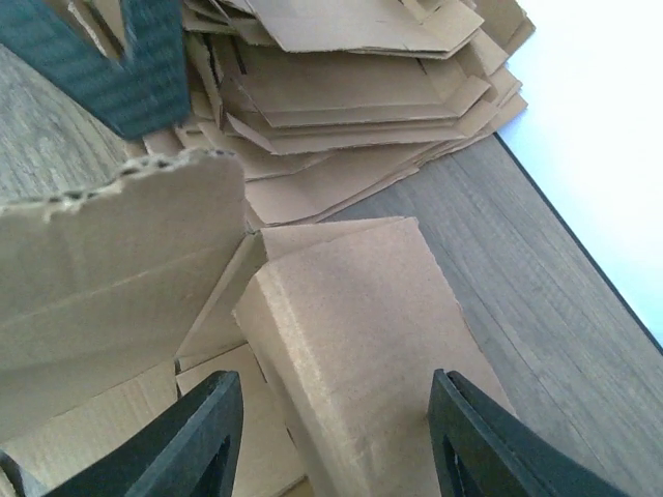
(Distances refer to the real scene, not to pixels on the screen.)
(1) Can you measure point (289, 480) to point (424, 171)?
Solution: 291 millimetres
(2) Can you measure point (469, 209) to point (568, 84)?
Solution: 176 millimetres
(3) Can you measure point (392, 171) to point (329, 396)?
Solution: 304 millimetres
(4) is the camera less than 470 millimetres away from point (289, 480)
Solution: Yes
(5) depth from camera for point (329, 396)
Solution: 85 millimetres
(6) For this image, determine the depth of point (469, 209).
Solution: 402 millimetres
